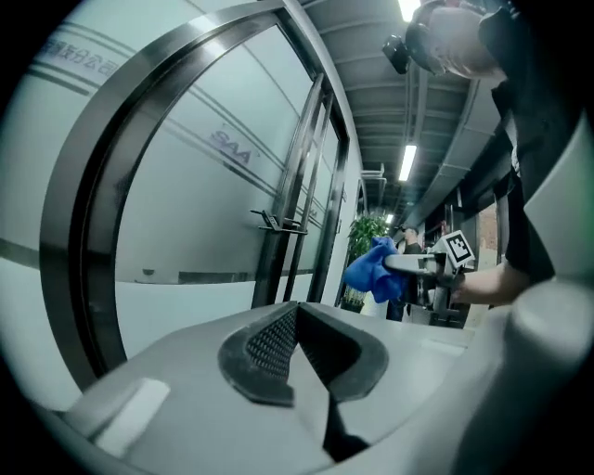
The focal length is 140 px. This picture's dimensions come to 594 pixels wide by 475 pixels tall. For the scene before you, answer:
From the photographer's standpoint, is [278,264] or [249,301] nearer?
[249,301]

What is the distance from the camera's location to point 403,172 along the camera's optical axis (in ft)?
9.210

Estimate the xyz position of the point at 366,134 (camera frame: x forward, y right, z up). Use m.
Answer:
(2.465, 1.532, 2.259)

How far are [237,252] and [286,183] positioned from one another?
0.437 metres

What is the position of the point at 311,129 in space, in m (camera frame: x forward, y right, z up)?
(0.924, 0.119, 0.845)

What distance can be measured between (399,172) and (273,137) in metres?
3.810

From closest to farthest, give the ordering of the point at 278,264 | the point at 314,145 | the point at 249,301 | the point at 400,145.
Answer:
the point at 249,301 → the point at 278,264 → the point at 314,145 → the point at 400,145

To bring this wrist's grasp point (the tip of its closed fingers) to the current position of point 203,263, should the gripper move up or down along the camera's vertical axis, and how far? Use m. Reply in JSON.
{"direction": "down", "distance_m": 0.040}

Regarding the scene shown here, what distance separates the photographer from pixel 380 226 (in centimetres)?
191.2

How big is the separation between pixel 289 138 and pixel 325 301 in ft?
6.283

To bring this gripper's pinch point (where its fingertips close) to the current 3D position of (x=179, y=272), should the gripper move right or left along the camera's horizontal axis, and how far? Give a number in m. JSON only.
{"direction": "left", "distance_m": 0.401}

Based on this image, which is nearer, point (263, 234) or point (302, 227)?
point (263, 234)

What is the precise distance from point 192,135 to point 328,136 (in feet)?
4.610

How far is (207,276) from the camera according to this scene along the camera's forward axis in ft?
1.577

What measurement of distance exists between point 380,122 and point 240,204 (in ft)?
10.593

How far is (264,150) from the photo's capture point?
632mm

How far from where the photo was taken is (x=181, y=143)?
1.051 feet

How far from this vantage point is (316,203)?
4.073 ft

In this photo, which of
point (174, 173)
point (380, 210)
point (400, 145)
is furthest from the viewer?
point (380, 210)

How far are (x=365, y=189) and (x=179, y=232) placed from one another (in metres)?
4.455

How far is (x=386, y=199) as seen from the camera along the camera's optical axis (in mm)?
4570

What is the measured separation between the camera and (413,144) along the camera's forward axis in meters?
1.989

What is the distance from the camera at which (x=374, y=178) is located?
313.3cm

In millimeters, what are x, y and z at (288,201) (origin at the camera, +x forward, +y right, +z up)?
(715, -41, 190)

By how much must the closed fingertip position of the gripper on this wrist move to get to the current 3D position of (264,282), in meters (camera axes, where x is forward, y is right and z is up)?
(0.596, -0.175, -0.180)

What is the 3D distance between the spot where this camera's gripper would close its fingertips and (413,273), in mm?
237
